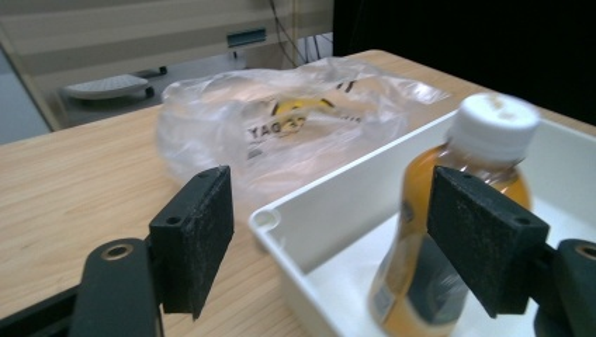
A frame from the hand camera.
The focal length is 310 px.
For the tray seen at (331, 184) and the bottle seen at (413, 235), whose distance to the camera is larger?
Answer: the tray
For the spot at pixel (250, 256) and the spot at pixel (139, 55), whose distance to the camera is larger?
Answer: the spot at pixel (139, 55)
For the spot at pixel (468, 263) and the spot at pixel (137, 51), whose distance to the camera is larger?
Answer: the spot at pixel (137, 51)
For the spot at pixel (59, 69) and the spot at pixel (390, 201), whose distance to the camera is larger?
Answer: the spot at pixel (59, 69)
